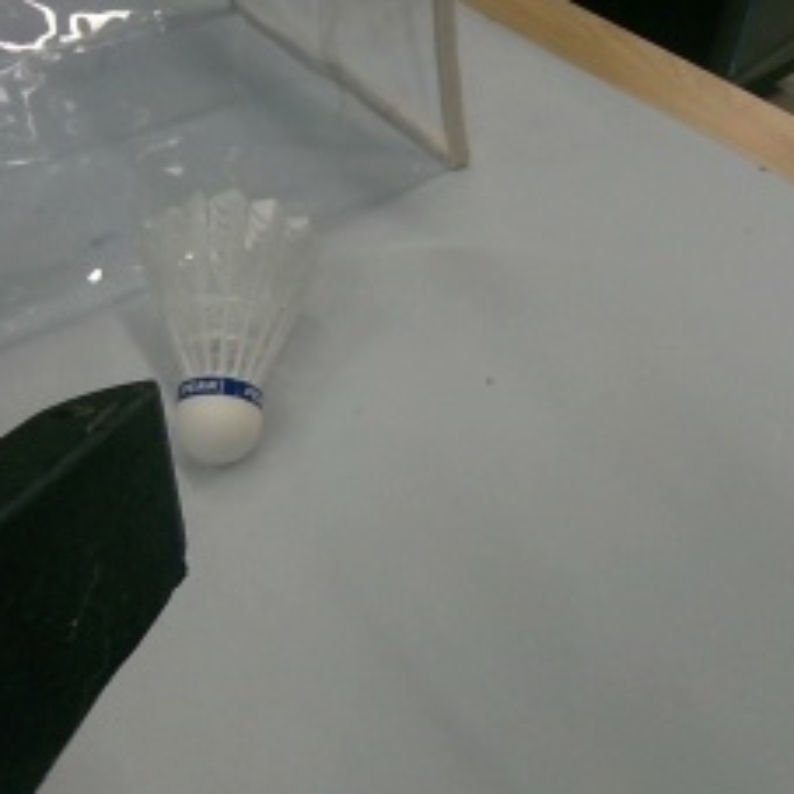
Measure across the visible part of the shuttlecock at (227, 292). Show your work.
Real size ≈ 8.5 cm
Endpoints: (227, 190), (227, 463)
Size in the image = 463 − 190 = 273 px
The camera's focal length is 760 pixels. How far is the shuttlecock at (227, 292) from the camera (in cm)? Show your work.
Depth = focal length × real size / size in the image = 760 × 8.5 / 273 = 23.7 cm
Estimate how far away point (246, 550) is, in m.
0.226
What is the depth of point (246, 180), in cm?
33.9
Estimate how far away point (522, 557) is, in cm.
23.2
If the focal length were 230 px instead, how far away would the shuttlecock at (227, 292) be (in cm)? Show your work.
Depth = focal length × real size / size in the image = 230 × 8.5 / 273 = 7.2 cm
